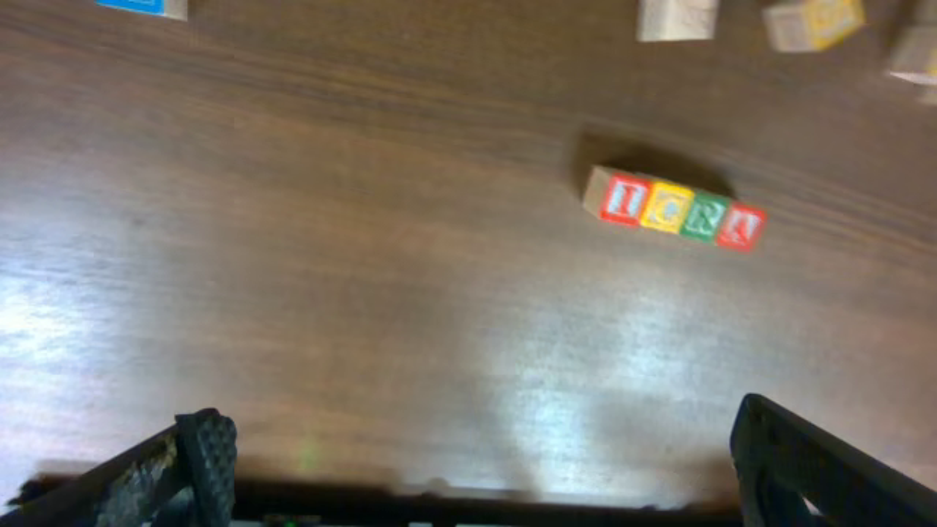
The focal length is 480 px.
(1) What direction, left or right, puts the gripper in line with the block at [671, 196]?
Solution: right
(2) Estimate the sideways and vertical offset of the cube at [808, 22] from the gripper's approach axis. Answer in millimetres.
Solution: 201 millimetres to the right, then 78 millimetres up
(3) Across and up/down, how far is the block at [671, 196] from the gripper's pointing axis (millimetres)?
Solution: 133 millimetres to the right, then 25 millimetres down
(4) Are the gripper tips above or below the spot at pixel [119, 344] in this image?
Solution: below
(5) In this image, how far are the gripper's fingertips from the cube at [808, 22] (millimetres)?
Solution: roughly 324 millimetres
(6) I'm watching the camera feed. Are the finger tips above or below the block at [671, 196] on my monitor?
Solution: below
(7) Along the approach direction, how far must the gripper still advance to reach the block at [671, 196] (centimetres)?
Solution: roughly 22.9 centimetres
